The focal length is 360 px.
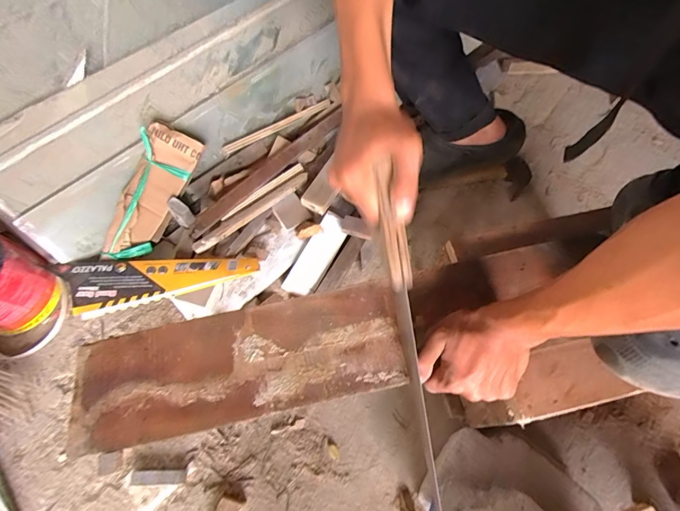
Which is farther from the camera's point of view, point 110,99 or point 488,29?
point 110,99

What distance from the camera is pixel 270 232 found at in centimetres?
71.0

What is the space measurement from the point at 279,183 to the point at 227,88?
217 mm

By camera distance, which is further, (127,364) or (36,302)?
(36,302)

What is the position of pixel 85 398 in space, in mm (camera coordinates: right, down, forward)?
(-269, 151, 378)

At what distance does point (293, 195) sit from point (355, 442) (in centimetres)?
47.0

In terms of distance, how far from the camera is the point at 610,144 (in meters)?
0.814

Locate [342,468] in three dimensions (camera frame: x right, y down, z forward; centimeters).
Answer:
(0.4, 32.7, 55.0)

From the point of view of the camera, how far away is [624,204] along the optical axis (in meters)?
0.428

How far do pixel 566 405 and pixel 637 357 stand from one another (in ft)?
0.292

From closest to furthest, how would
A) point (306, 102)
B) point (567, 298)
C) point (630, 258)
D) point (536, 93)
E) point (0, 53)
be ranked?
point (630, 258), point (567, 298), point (0, 53), point (306, 102), point (536, 93)

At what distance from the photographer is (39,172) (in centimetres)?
58.3

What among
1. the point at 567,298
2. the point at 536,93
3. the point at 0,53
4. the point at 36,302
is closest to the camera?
the point at 567,298

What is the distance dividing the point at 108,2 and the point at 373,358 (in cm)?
68.7

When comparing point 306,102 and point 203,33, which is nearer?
point 203,33

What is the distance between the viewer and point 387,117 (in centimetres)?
30.6

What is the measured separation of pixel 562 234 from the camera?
17.71 inches

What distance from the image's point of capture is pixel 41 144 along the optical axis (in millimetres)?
578

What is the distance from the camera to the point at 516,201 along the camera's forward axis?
0.746m

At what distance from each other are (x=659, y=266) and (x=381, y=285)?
0.860ft

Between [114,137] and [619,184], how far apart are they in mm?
1018

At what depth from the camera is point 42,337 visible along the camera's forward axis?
627mm

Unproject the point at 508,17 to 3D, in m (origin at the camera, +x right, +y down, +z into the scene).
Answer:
(0.178, -0.251, 0.378)
